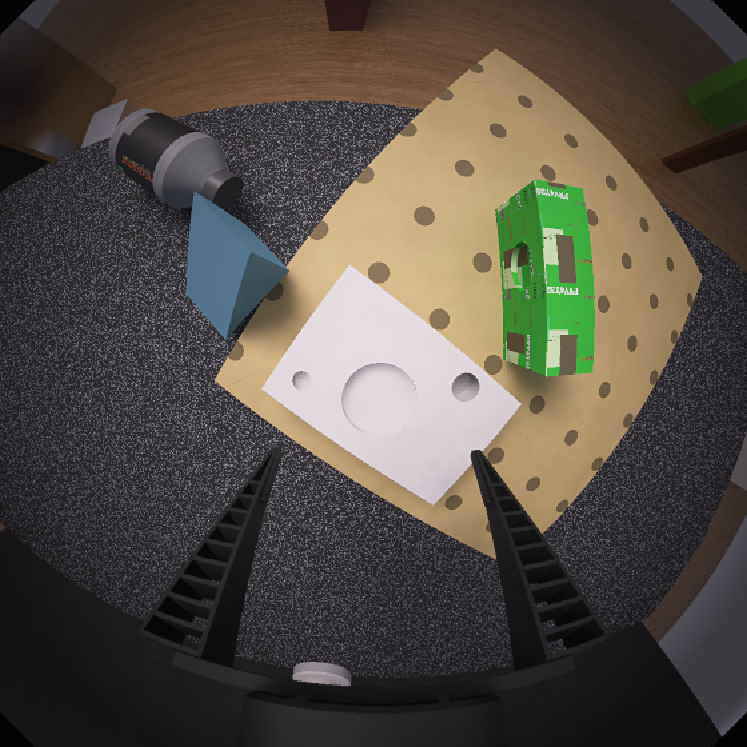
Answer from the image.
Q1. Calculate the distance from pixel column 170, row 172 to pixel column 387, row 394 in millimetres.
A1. 216 mm.

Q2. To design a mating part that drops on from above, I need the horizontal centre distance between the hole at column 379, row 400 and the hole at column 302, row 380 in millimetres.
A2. 52 mm.

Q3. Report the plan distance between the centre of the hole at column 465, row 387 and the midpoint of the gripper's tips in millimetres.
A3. 63 mm.

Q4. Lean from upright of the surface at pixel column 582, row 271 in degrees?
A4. 90 deg.

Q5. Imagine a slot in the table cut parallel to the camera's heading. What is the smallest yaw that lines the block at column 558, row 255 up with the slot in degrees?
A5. 0 deg.

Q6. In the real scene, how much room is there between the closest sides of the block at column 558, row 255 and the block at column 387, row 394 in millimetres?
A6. 20 mm.

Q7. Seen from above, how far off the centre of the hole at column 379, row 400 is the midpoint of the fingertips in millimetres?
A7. 11 mm.

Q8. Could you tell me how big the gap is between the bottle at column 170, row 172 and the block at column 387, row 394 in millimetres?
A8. 104 mm.

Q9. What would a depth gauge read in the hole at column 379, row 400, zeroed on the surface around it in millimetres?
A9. 6 mm.

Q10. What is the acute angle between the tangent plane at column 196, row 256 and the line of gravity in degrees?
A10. 43 deg.

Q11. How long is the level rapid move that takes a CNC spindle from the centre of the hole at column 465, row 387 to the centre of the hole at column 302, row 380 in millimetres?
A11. 108 mm.

